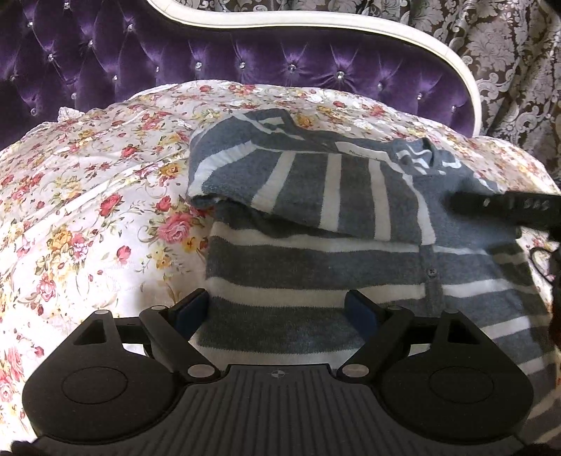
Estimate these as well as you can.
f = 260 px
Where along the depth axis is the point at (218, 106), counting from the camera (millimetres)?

I'd estimate 330 millimetres.

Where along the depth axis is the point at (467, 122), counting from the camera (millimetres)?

I'd estimate 464 millimetres.

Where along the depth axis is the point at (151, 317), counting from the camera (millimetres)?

I'd estimate 88 millimetres.

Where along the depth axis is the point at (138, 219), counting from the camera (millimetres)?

I'd estimate 177 millimetres.

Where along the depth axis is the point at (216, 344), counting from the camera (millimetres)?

I'd estimate 127 millimetres.

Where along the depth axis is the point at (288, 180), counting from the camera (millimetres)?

I'd estimate 195 millimetres.

